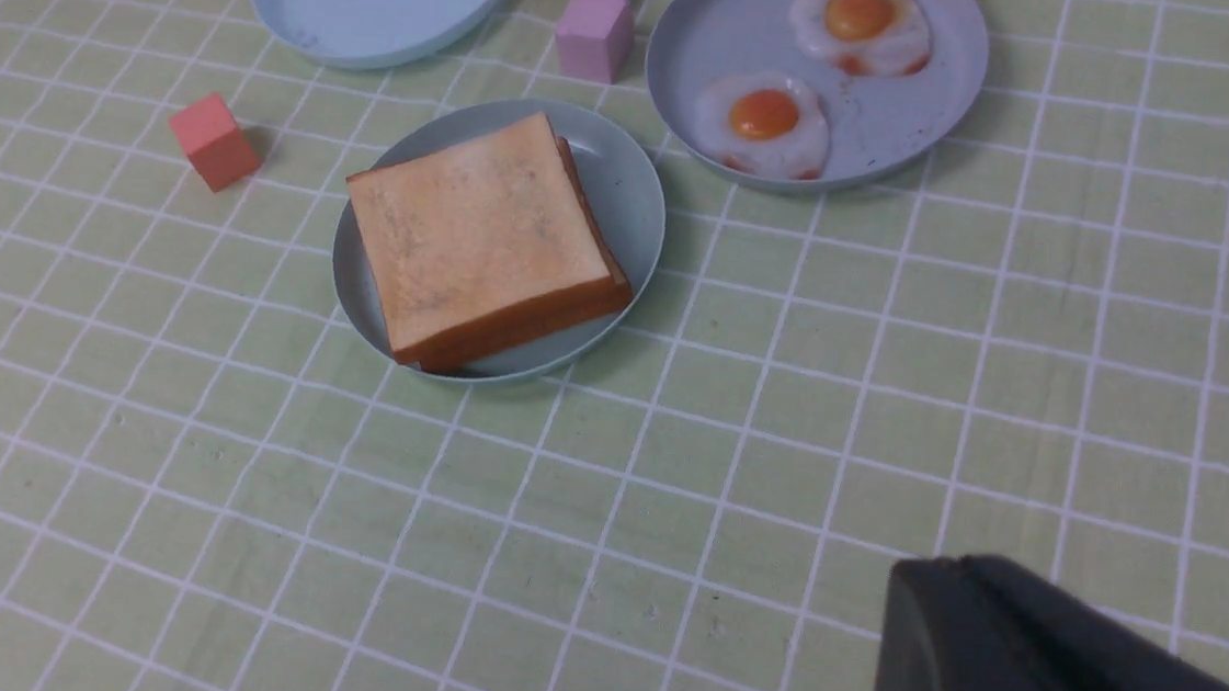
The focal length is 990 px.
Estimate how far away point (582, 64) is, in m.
0.595
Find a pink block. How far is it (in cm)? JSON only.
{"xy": [595, 23], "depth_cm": 57.8}
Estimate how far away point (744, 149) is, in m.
0.550
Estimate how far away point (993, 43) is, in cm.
55.9
